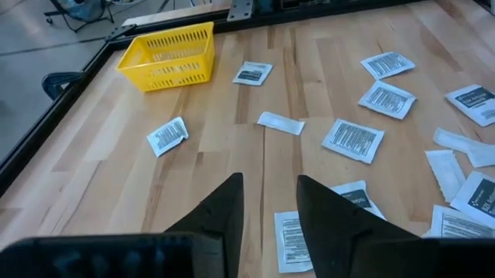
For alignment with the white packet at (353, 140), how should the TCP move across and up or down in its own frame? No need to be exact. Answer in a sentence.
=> Move the gripper 0.11 metres to the right and 0.04 metres down.
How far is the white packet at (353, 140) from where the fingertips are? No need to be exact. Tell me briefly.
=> The fingertips are 0.21 metres from the white packet at (353, 140).
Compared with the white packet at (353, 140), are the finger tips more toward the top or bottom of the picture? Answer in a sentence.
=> The finger tips are nearer the bottom of the picture than the white packet at (353, 140).
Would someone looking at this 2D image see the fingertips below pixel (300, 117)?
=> Yes.
